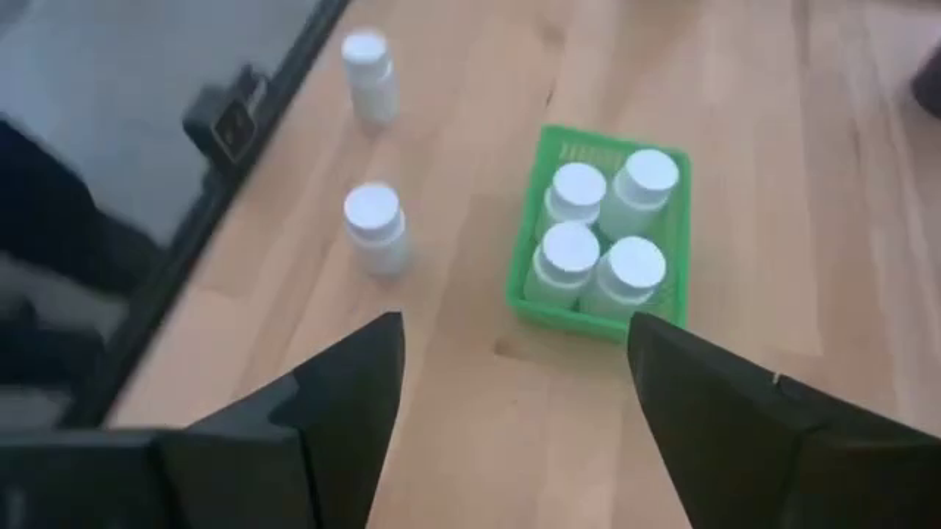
Which way should the gripper move sideways to bump into the bottle at pixel (566, 254), left or right, from the camera's view? Right
If I tell the robot to shift its gripper leftward in the camera frame, will that help it reach the bottle at pixel (566, 254)? No
